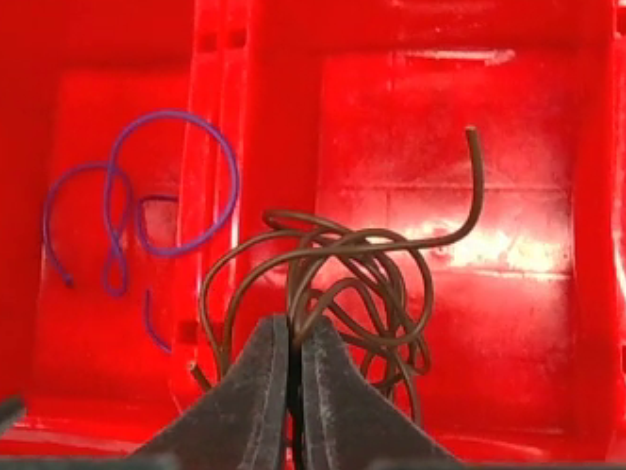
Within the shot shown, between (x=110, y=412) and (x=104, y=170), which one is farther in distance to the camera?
(x=104, y=170)

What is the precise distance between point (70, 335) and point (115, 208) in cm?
5.7

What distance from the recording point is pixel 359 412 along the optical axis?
0.092 meters

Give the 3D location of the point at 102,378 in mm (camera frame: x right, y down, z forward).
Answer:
(-87, 59, 305)

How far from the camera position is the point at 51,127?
32.1 centimetres

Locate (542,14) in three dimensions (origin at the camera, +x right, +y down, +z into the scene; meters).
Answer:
(0.075, -0.073, 0.244)

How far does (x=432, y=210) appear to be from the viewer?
0.916 feet

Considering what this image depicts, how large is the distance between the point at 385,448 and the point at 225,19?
0.569ft

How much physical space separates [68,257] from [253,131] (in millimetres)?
134

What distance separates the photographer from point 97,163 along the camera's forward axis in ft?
1.033

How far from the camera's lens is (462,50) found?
280 mm

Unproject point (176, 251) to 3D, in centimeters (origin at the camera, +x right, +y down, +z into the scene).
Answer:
(-4.0, 0.5, 21.7)

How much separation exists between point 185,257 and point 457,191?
111 millimetres

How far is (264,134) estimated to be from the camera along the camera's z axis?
0.756 ft

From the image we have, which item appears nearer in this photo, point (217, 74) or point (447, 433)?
point (217, 74)

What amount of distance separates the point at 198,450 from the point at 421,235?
0.207m

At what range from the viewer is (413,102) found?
28.5 cm

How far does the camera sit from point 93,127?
320mm

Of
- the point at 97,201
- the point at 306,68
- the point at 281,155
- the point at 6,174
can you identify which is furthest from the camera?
the point at 97,201

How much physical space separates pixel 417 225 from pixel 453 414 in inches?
2.76

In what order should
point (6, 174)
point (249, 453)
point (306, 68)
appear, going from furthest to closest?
point (6, 174)
point (306, 68)
point (249, 453)

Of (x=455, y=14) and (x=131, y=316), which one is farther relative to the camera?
(x=131, y=316)

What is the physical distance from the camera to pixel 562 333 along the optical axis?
26.2 cm
